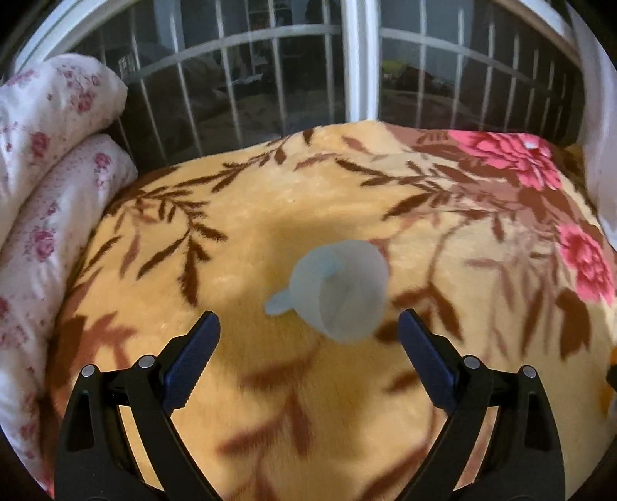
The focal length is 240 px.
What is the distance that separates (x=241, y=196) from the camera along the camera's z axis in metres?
0.27

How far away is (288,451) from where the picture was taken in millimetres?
104

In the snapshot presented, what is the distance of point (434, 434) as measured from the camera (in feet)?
0.34

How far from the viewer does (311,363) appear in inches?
5.50

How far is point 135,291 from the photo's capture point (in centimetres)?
17.1

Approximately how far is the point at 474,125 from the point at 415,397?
689 millimetres

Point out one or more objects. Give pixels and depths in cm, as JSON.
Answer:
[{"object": "yellow leaf-patterned blanket", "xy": [270, 216], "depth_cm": 24.6}, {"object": "pale translucent plastic cup", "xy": [339, 289], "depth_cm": 12.3}]

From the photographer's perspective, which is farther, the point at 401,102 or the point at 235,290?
the point at 401,102

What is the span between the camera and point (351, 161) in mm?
311

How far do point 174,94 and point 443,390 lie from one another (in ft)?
2.08

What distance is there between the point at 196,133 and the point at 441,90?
0.61 metres

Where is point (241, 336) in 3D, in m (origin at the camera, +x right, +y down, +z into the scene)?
(-0.048, 0.060, 0.154)

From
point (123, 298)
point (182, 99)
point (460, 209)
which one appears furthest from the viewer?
point (182, 99)

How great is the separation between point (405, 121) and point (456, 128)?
0.519ft

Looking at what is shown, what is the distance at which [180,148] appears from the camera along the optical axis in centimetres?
49.4

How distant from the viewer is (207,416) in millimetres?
115

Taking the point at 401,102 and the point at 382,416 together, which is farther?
the point at 401,102

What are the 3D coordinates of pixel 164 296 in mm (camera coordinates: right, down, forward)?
(-123, 39, 170)
